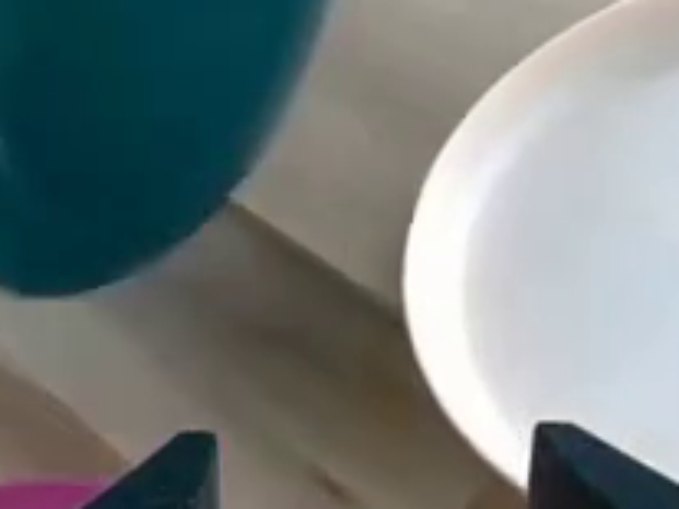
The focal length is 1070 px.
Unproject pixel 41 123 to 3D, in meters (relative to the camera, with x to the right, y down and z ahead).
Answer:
(-0.098, -0.043, 0.344)

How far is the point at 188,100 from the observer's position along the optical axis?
29.7 cm

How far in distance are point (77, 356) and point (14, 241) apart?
118mm

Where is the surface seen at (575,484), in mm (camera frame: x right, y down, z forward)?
(20, 19, 90)

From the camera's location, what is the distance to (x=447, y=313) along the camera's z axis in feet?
1.012

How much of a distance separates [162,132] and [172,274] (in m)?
0.162

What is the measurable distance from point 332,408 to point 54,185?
0.130m

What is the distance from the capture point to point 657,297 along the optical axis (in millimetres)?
310

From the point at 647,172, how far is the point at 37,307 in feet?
0.910

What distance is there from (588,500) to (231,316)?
35.1cm

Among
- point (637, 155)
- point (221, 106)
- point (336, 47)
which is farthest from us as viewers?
point (336, 47)

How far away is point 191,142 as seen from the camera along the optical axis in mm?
295

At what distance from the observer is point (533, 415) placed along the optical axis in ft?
0.943

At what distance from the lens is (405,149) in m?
0.396

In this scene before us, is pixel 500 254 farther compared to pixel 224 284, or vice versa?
pixel 224 284

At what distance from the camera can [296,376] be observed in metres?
0.407

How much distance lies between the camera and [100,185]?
0.324 metres

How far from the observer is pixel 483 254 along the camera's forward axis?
32.6 cm

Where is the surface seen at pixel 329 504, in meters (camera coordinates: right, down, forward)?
(-0.004, 0.088, 0.372)

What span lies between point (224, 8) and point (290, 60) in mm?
30

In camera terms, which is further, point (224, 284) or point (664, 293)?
point (224, 284)

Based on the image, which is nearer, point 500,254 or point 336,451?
point 500,254

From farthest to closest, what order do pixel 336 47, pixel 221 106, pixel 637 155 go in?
1. pixel 336 47
2. pixel 637 155
3. pixel 221 106
